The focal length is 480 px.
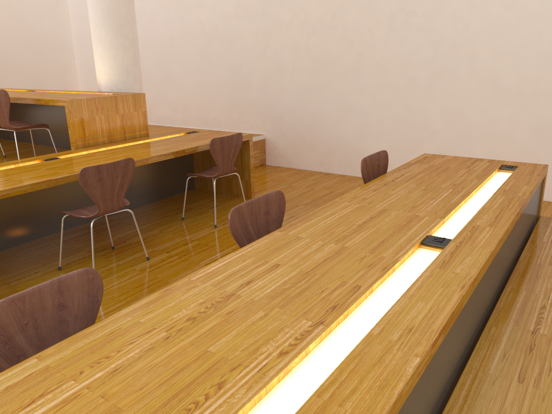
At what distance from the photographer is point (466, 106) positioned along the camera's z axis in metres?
4.42

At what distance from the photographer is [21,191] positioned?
2676 millimetres

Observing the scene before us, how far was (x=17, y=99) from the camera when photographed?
4.05 metres

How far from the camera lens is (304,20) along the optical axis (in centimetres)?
512

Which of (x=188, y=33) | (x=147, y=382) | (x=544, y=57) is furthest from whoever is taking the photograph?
(x=188, y=33)

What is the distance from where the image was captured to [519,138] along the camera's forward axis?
4232 mm

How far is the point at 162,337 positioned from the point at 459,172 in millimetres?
2126

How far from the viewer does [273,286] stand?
1.43 metres

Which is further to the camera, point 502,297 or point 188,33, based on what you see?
point 188,33

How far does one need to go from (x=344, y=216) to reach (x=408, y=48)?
3134mm

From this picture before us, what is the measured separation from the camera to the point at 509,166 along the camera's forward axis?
9.48 feet

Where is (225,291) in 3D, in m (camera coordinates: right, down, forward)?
(-0.15, 0.25, 1.41)

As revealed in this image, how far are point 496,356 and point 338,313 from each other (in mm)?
686

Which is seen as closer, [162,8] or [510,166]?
[510,166]

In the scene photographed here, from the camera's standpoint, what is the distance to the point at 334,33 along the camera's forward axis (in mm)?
4965

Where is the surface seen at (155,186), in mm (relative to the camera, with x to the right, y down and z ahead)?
(-1118, -193, 4435)

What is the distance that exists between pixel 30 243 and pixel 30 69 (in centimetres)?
455

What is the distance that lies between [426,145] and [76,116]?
320cm

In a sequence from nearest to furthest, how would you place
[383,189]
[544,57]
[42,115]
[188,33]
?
[383,189] → [544,57] → [42,115] → [188,33]

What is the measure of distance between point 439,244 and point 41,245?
2.86 m

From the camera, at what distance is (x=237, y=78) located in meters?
5.82

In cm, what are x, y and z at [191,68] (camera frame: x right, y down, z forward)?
(-110, -180, 621)

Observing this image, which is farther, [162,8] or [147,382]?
[162,8]
